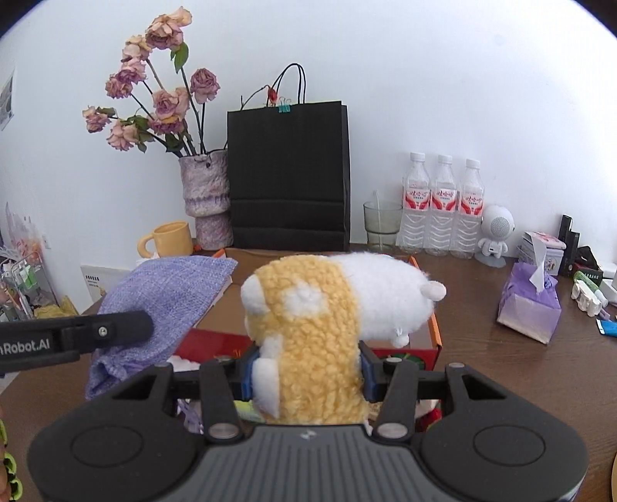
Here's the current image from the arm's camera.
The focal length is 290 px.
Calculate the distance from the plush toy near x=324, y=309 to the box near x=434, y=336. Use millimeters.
about 189 millimeters
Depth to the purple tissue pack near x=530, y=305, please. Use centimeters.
about 32.7 centimeters
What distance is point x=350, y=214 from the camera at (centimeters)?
about 67.5 centimeters
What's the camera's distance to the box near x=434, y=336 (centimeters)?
about 26.4 centimeters
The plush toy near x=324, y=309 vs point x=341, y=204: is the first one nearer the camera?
yes
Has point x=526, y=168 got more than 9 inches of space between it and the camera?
yes
